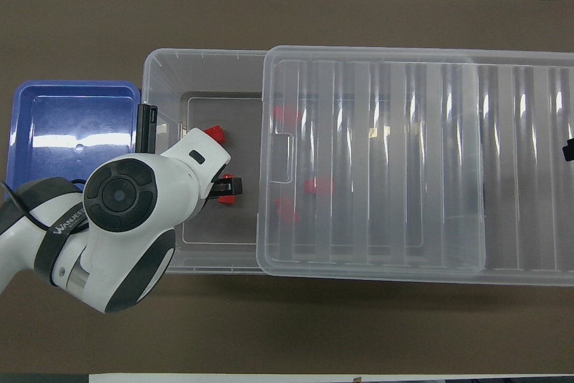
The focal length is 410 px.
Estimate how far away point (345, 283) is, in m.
0.833
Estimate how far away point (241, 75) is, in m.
0.878
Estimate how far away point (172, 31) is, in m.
0.890
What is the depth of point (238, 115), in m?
0.874
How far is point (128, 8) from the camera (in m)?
0.894
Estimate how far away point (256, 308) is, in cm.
82.4
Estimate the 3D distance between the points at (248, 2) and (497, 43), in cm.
55.1
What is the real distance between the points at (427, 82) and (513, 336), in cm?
54.1
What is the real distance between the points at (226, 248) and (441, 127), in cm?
47.1
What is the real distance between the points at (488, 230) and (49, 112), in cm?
88.8
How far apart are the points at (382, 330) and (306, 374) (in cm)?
17.6
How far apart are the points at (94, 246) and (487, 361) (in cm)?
79.6
